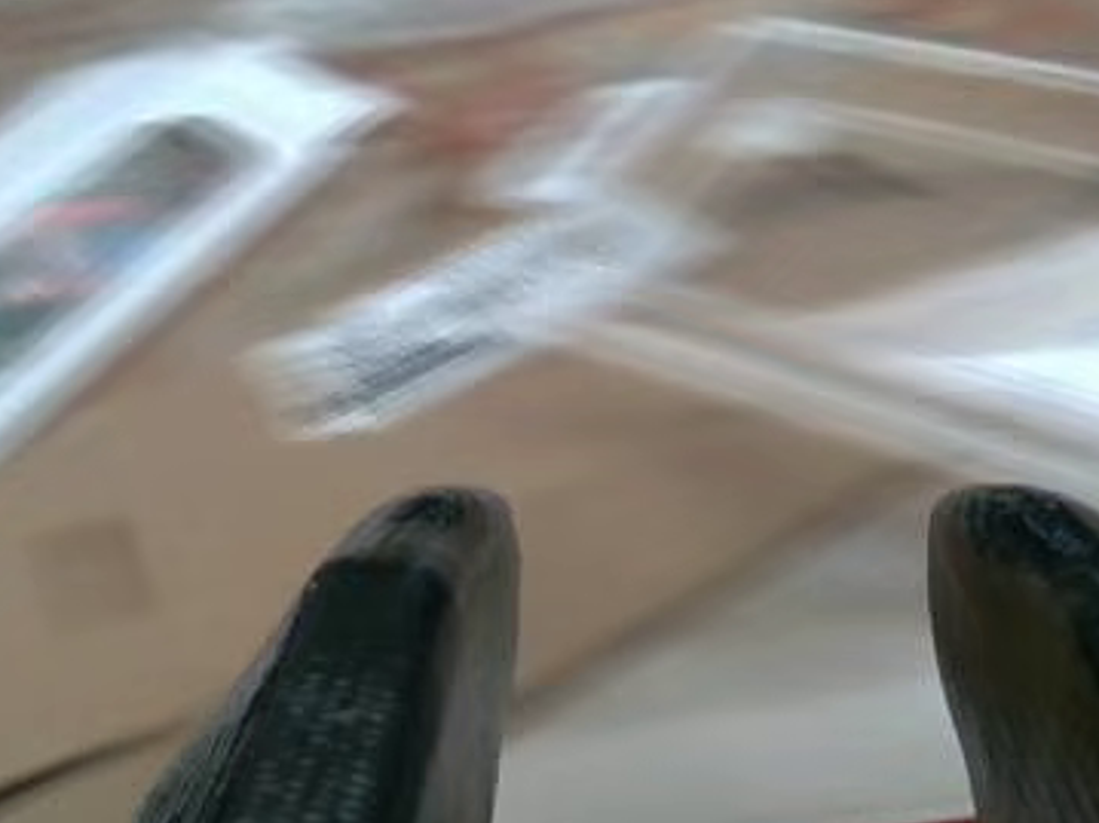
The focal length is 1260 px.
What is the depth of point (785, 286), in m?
0.279
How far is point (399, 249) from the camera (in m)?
0.358
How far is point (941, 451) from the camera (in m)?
0.233
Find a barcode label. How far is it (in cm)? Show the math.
Position in the image: (420, 341)
Edge pixels: (274, 409), (678, 218)
Size in the image = √((678 - 274)² + (409 - 218)²) = 447 px
Physical size ≈ 10.7 cm
Distance = focal length · physical size / size in the image = 1260 · 10.7 / 447 = 30.2 cm
